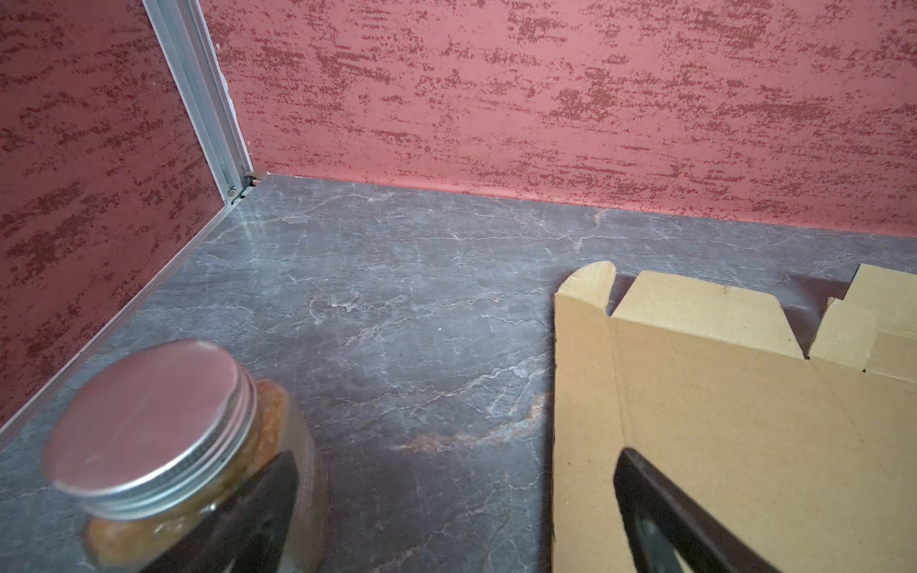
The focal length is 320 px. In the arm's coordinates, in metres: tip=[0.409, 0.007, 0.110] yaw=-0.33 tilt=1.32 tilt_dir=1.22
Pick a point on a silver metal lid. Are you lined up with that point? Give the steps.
Silver metal lid: at (154, 424)
Going straight down, the gripper lands at: (435, 558)
Gap right in the image ≈ -0.084 m
Gap up in the image ≈ 0.007 m
Image right, in the arm's axes = (cos(yaw), sin(yaw)) = (cos(-0.33), sin(-0.33)) = (0.946, -0.324)
Image up, in the arm's axes = (-sin(yaw), cos(yaw)) = (0.324, 0.946)
Move = gap right × image right + gap up × image up = -0.084 × (0.946, -0.324) + 0.007 × (0.324, 0.946) = (-0.077, 0.034) m
Target = tip + move = (0.409, 0.007) + (-0.077, 0.034) = (0.332, 0.041) m
Distance to move = √((-0.077)² + 0.034²) = 0.084 m
Lined up (within 0.02 m)? 0.084 ≥ 0.02, so no
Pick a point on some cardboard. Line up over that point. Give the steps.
Cardboard: at (781, 436)
Going straight down, the gripper lands at: (435, 558)
Gap right in the image ≈ 0.235 m
Gap up in the image ≈ 0.063 m
Image right, in the arm's axes = (cos(yaw), sin(yaw)) = (cos(-0.33), sin(-0.33)) = (0.946, -0.324)
Image up, in the arm's axes = (-sin(yaw), cos(yaw)) = (0.324, 0.946)
Move = gap right × image right + gap up × image up = 0.235 × (0.946, -0.324) + 0.063 × (0.324, 0.946) = (0.243, -0.017) m
Target = tip + move = (0.409, 0.007) + (0.243, -0.017) = (0.652, -0.010) m
Distance to move = √(0.243² + (-0.017)²) = 0.244 m
Already lined up (within 0.02 m)? 0.244 ≥ 0.02, so no
